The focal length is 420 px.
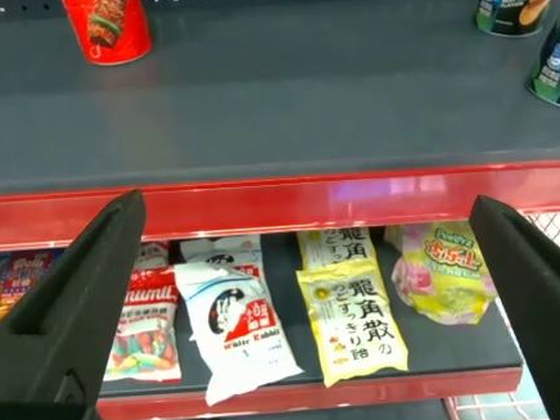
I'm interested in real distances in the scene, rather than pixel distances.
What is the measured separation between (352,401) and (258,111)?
436 millimetres

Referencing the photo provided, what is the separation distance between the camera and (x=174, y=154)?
0.295 meters

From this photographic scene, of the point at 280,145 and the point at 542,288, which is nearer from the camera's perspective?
the point at 542,288

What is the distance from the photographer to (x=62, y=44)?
1.413 ft

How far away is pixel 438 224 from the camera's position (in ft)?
1.844

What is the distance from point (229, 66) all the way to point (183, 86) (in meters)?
0.051

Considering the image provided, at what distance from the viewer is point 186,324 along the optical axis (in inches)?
24.37

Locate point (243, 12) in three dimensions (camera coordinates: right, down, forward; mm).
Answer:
(-41, -221, 478)

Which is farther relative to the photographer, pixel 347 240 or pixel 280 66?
pixel 347 240

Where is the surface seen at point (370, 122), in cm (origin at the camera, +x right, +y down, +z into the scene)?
(6.8, -6.5, 31.8)

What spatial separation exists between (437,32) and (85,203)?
1.210 ft

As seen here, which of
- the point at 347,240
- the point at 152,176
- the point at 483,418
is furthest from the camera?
the point at 483,418

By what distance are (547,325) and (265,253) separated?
0.621 metres

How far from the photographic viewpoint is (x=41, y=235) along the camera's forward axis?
0.939ft

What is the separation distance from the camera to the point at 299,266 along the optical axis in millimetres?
684

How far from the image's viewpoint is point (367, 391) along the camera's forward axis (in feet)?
1.869

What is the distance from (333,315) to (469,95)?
369mm

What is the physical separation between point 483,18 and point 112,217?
434mm

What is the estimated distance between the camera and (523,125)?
12.31 inches

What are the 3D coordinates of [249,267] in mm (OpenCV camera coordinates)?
(-47, 91, 663)

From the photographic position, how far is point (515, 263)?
0.102 metres

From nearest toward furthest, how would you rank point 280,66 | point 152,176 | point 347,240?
point 152,176, point 280,66, point 347,240

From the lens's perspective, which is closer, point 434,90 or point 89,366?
point 89,366
